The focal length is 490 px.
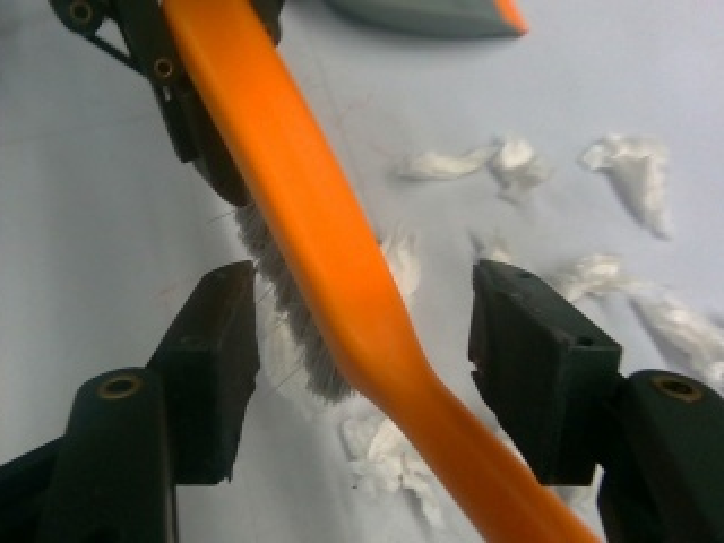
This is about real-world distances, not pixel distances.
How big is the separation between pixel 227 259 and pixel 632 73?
28.4 centimetres

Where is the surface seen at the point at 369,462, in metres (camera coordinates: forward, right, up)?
(0.216, 0.003, -0.084)

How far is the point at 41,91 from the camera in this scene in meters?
0.281

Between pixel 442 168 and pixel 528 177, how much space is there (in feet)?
0.151

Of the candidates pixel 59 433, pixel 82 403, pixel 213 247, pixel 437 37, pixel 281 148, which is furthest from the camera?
pixel 437 37

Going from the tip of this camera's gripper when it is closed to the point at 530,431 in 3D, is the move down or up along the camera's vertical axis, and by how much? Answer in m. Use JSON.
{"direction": "down", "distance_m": 0.020}

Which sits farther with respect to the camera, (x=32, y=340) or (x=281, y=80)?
(x=32, y=340)

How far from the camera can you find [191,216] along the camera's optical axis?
258 mm

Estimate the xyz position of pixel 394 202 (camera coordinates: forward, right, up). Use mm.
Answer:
(274, 18, 38)

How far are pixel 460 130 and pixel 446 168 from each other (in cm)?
3.3

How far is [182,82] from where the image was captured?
11.3cm

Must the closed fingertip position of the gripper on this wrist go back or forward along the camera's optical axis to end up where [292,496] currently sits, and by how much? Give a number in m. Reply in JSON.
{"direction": "forward", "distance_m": 0.096}

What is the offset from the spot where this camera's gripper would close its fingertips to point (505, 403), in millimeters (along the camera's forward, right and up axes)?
(-22, 27, -17)

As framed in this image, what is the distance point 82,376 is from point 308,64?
224 millimetres

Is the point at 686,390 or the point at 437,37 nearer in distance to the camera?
the point at 686,390

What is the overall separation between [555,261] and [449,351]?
79mm

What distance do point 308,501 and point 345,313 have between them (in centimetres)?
15.3

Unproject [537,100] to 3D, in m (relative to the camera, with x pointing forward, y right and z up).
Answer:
(0.315, 0.108, 0.106)

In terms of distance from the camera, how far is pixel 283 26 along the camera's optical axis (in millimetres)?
320

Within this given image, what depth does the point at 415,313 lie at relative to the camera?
248mm

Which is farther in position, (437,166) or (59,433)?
(437,166)

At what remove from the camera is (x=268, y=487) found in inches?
8.23

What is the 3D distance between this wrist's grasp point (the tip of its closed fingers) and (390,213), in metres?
0.164

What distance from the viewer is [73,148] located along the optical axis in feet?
0.880

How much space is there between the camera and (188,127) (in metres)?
0.130

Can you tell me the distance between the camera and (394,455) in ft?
0.713

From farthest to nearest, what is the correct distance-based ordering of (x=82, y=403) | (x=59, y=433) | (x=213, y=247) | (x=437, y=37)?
1. (x=437, y=37)
2. (x=213, y=247)
3. (x=59, y=433)
4. (x=82, y=403)
